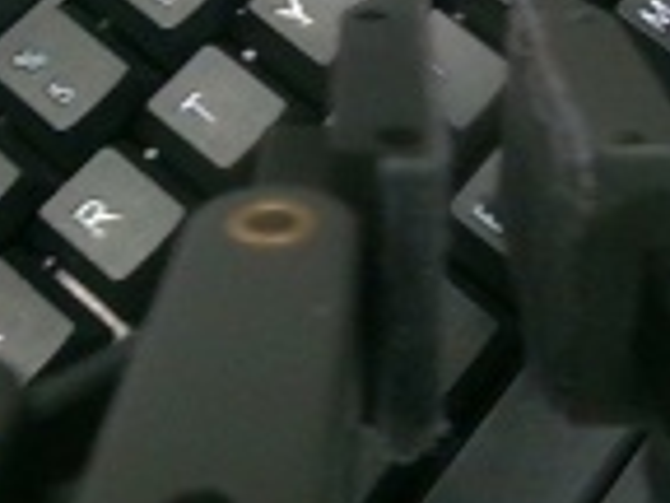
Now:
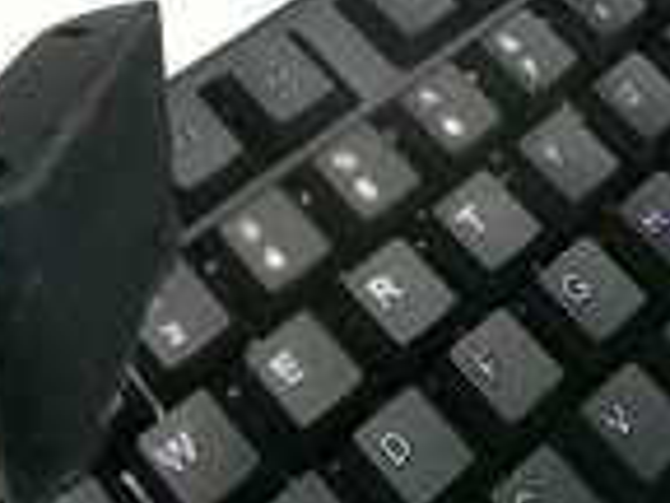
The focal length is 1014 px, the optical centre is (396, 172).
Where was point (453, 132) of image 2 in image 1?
[168, 2]
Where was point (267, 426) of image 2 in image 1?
out of view
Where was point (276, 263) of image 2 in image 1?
out of view
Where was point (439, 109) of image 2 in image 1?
out of view
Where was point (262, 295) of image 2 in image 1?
out of view
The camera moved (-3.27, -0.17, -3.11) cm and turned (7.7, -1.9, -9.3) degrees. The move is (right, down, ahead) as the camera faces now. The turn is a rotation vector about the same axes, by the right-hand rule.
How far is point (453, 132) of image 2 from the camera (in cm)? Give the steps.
Match in image 1: (168, 2)
Lens distortion: small
Without the rotation = (168, 2) rotated by (-7.7, 1.9, 9.3) degrees = (225, 109)
Parallax in x = 225 − 453 = -228 px
Pixels from centre = 225 − 396 = -171 px
Depth = (focal length × move right − pixels from centre × move ahead) ÷ parallax = (1014 × (-3.27) − (-171) × (-3.11)) ÷ (-228) = (-3315.78 − 531.81) ÷ (-228) = -3847.59 ÷ (-228) = 16.9 cm
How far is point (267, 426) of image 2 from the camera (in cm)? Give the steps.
Match in image 1: out of view, so can't triangulate
Depth ≈ 14.7 cm
